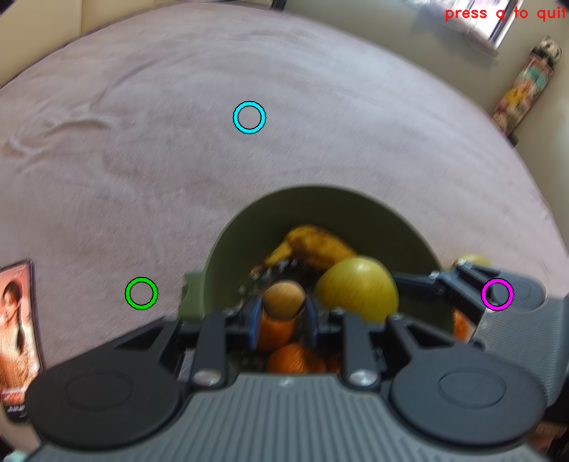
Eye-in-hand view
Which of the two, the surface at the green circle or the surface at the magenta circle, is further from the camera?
the surface at the green circle
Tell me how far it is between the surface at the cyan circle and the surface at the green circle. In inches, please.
12.0 in
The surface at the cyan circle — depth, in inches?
15.2 in
